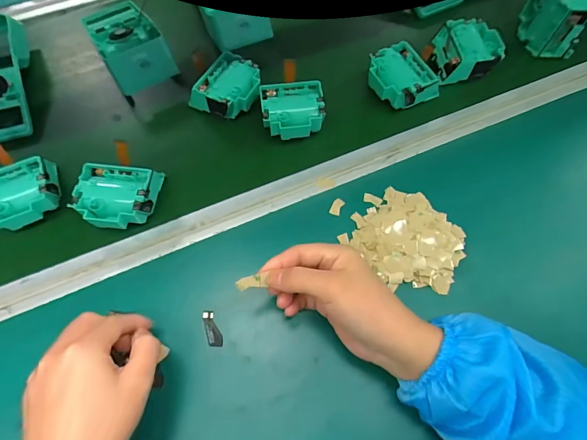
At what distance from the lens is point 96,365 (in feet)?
0.873

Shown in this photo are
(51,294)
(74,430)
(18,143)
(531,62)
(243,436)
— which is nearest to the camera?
(74,430)

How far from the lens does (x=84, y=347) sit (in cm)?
27.3

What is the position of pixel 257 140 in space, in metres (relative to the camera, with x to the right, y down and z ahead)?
(-0.045, -0.099, 0.472)

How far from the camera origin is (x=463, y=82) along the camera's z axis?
50.0 centimetres

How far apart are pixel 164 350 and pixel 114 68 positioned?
34.7 centimetres

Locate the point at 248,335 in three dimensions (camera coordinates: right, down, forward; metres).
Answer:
(-0.044, 0.113, 0.370)

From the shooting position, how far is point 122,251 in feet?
1.340

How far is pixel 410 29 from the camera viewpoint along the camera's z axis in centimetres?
54.9

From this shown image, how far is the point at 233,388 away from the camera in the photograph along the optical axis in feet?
1.160

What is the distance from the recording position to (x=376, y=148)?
45.9cm

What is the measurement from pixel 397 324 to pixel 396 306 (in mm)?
15

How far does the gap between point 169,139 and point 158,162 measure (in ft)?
0.112

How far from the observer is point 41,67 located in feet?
1.735

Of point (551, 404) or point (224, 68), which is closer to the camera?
point (551, 404)

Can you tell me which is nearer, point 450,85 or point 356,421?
point 356,421

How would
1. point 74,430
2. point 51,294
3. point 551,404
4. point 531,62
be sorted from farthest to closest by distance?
point 531,62 > point 51,294 > point 551,404 > point 74,430

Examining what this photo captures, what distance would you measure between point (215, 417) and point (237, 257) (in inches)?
5.98

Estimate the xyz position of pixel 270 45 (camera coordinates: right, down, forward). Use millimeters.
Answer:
(-34, -254, 553)

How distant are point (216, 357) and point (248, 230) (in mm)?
135

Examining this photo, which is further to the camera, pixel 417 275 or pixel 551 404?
pixel 417 275

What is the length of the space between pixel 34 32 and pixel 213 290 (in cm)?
49.0

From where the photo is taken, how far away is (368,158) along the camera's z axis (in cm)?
45.1
